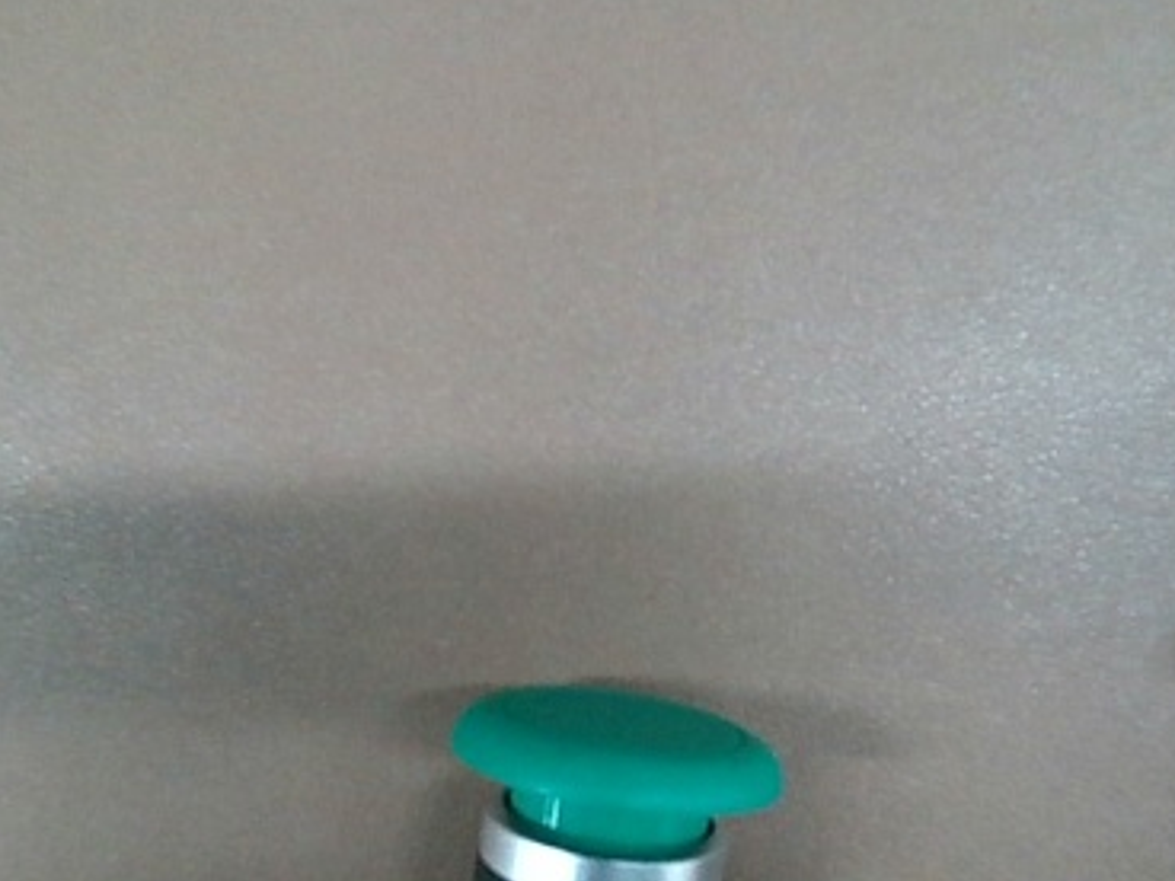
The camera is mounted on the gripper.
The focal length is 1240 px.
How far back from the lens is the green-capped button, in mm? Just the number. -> 131
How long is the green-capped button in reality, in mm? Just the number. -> 33
